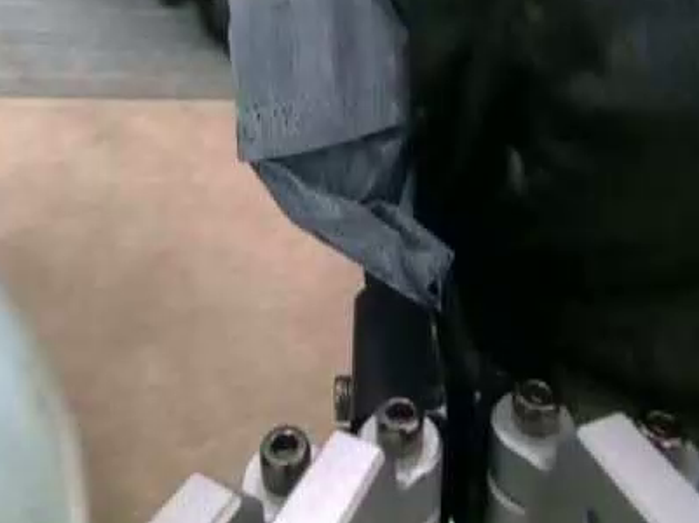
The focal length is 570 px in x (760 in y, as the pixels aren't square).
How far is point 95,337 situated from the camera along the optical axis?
535 millimetres

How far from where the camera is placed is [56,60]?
2.497 feet

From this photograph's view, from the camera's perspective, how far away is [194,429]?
0.502m

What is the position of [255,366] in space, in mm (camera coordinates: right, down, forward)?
(-91, 76, 551)

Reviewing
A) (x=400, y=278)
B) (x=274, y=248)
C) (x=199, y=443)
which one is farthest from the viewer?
(x=274, y=248)

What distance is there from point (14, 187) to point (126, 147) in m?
0.122

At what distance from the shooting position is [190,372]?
1.749 ft

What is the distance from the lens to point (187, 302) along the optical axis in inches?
22.69

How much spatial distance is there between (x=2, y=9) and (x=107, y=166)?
312mm

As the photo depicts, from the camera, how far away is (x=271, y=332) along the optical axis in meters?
0.578

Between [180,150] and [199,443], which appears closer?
[199,443]

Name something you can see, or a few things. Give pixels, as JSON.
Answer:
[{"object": "bag", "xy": [631, 152]}]

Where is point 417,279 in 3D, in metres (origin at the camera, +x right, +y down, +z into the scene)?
(0.015, 0.003, 0.121)

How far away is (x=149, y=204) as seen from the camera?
0.639m

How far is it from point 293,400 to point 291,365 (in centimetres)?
3.1

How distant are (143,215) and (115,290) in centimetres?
8.6

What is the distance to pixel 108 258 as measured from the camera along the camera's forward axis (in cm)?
58.8

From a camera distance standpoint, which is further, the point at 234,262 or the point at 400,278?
the point at 234,262
